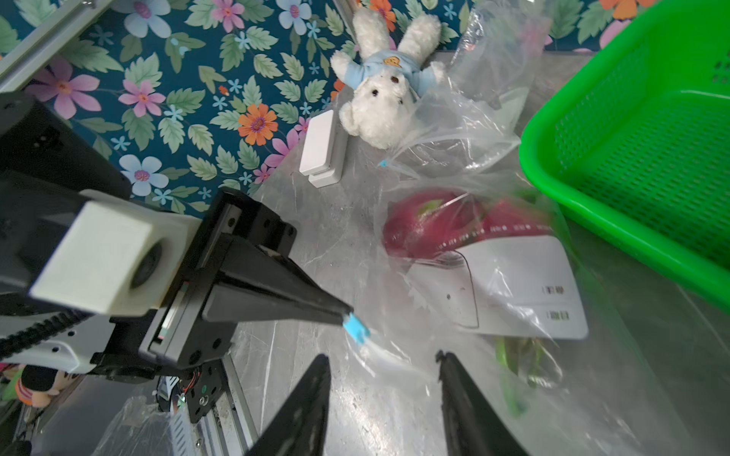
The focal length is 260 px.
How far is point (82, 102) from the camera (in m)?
0.487
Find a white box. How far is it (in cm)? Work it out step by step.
Position in the image: (321, 147)
Edges: (317, 187), (333, 109)
Apparent size = sqrt((333 - 317)^2 + (187 - 109)^2) = 80 px
Physical size: about 15.9 cm
Distance from the camera = focal length * physical size / apparent size = 260 * 15.9 / 80 = 51.7 cm
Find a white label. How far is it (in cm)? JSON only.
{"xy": [525, 284], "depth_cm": 19.2}
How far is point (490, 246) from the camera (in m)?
0.215
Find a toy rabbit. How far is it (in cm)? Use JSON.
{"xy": [385, 91], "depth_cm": 42.0}
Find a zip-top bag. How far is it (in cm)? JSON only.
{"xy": [584, 368], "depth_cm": 23.5}
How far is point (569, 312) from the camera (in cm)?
17.6
